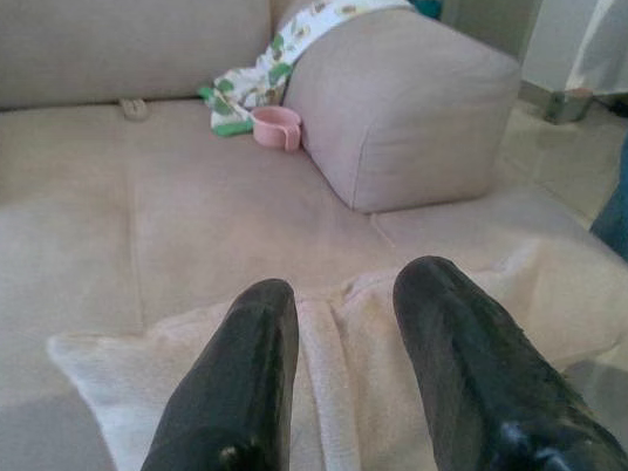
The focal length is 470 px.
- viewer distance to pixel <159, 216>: 54.9 centimetres
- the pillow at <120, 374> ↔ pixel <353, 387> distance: 11.5 centimetres
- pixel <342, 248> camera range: 53.7 centimetres
